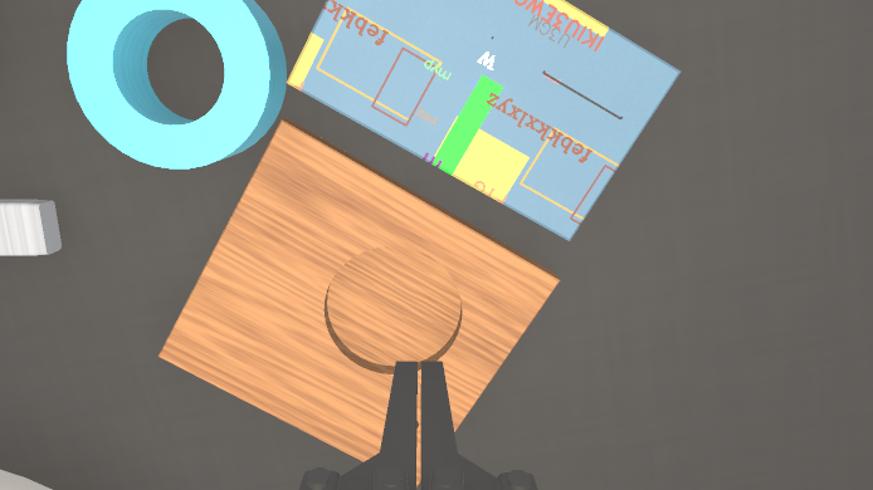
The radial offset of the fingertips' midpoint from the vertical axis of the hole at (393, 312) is 0.014 m.
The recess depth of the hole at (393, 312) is 0.006 m.
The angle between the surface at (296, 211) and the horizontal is 0°.
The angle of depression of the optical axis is 73°.
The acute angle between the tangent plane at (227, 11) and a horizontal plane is 0°.
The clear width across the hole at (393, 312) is 0.046 m.
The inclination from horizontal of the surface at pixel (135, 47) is 90°.
